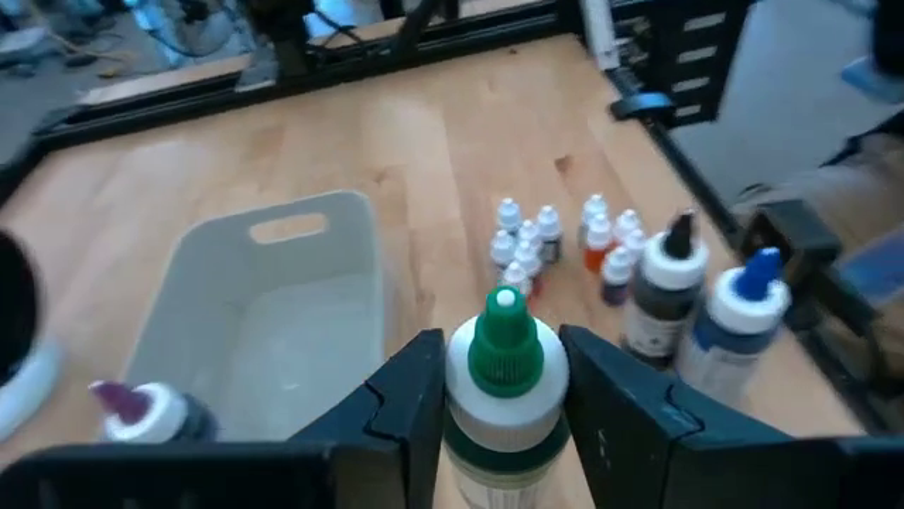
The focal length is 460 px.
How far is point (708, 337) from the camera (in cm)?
21.5
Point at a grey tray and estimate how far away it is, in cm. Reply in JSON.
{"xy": [305, 318], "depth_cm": 35.0}
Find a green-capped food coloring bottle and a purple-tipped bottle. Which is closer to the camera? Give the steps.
Green-capped food coloring bottle: at (504, 371), depth ≈ 8.4 cm
Purple-tipped bottle: at (141, 410), depth ≈ 19.8 cm
Compare the depths: 8.4 < 19.8
Closer to the camera: green-capped food coloring bottle
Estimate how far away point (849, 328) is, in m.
0.256
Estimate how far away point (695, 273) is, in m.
0.215
